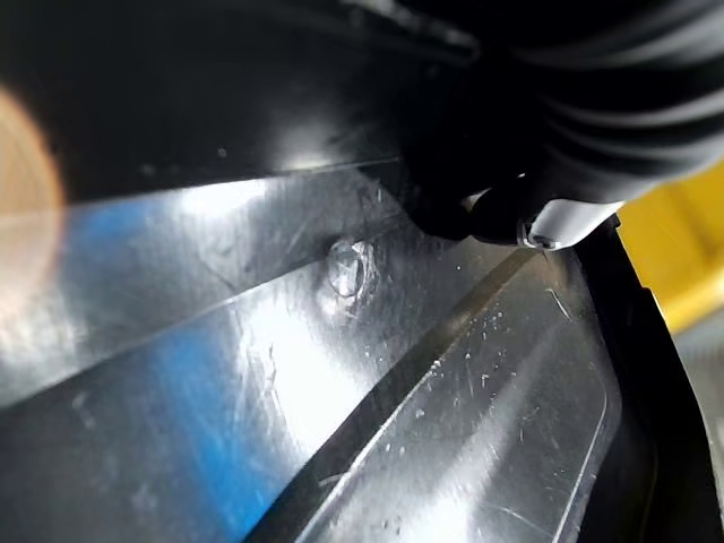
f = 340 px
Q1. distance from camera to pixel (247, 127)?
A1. approx. 6.7 centimetres

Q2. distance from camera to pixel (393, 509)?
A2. approx. 7.1 centimetres

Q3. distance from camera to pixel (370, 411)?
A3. approx. 7.1 centimetres

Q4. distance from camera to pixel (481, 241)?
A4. approx. 13.1 centimetres

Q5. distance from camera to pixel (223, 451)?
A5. approx. 5.1 centimetres

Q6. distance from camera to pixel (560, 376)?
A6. approx. 12.2 centimetres

